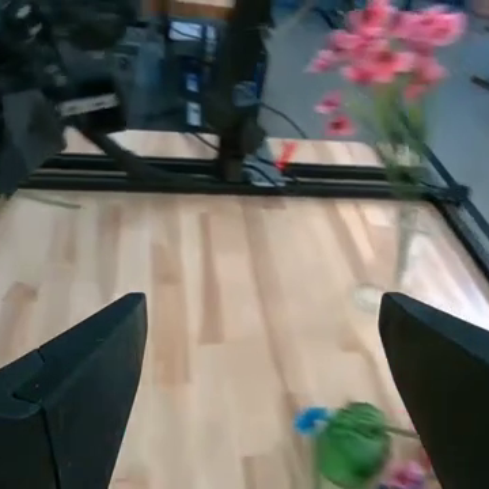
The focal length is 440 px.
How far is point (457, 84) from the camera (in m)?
3.45
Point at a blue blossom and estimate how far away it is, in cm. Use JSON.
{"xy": [314, 414], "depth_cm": 45.7}
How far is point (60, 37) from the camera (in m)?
0.34
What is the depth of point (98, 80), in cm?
33.6
